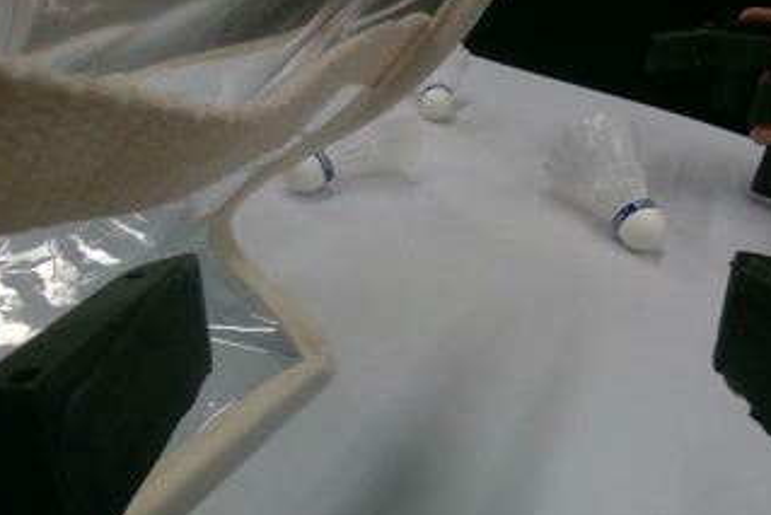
### How much jaw opening does the white shuttlecock at (590, 165) require? Answer in centimeters. Round it.
5 cm.

### How long is the white shuttlecock at (590, 165), measured along its longest visible side? Answer in centimeters. Round it.
7 cm.

### Does the small white ball at (644, 228) fit in 1 cm of space side to side? Write 1 for yes and 0 for no.
0

### If I'm looking through this camera, how far away is the white shuttlecock at (590, 165)? Answer in centimeters. Round it.
31 cm.

